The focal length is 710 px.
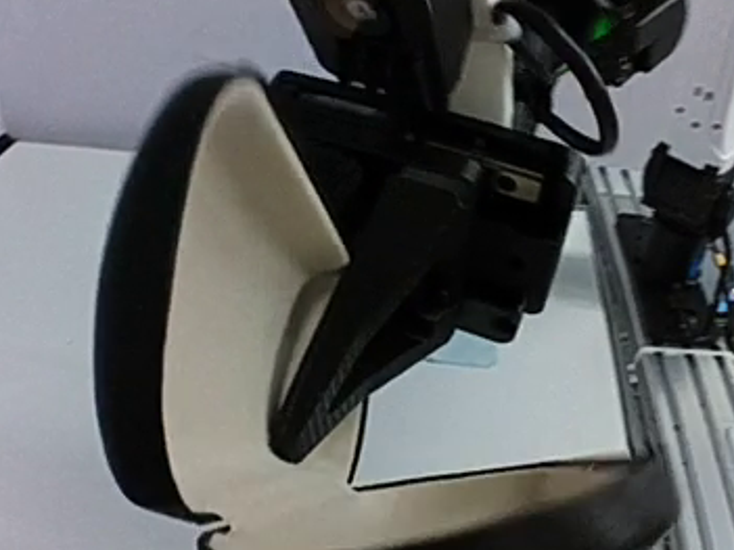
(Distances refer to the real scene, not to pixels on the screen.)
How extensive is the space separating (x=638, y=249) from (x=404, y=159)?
550 mm

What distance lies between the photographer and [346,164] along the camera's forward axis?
194mm

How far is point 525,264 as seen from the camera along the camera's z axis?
0.696 ft

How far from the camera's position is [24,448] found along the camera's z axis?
1.540 ft

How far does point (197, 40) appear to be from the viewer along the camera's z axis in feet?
2.526

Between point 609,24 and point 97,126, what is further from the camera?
point 97,126

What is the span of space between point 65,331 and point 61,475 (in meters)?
0.153

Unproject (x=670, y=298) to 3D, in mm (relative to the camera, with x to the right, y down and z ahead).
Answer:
(282, 22, 623)

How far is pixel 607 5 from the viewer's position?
0.275 metres

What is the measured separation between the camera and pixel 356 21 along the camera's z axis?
150 mm

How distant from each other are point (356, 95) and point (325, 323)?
72 mm

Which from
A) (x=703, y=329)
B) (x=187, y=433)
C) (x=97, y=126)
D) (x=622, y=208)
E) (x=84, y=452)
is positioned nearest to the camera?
(x=187, y=433)

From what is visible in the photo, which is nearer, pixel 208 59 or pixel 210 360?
pixel 210 360

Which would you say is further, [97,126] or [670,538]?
[97,126]

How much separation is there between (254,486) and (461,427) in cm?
39.0

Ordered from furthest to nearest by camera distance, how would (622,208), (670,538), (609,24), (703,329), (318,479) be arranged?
(622,208)
(703,329)
(670,538)
(609,24)
(318,479)

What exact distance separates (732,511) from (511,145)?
1.295 ft

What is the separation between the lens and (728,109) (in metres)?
0.494

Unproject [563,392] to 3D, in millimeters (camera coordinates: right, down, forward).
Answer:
(157, 95, 554)

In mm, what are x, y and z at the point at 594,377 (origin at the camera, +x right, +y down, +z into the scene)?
(189, 86, 569)

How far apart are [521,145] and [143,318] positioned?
127 mm

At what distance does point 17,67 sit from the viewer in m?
0.813

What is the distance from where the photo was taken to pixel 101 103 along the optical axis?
83.1 centimetres
